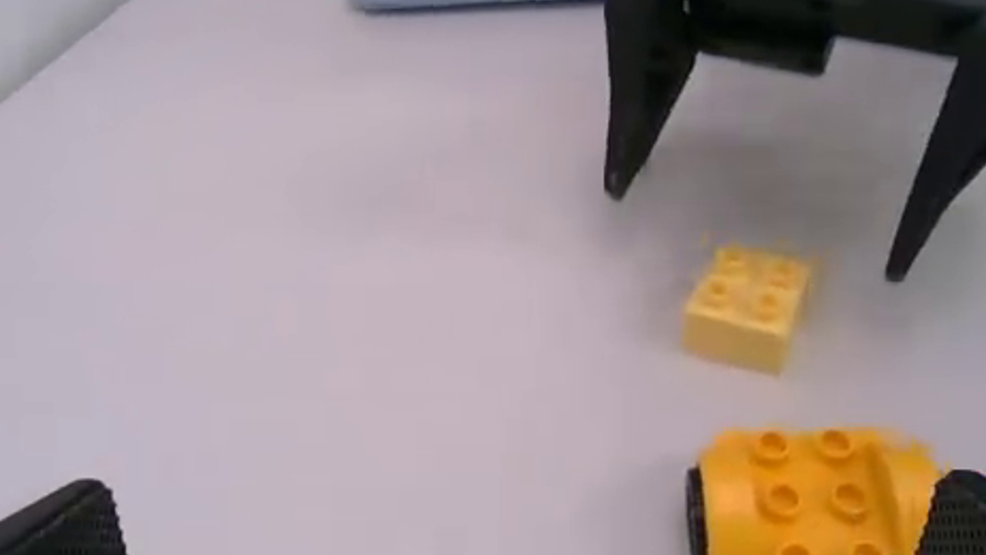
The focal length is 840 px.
The approach depth from the fingertips to the yellow block @ <745, 304> is about 15.8 cm.
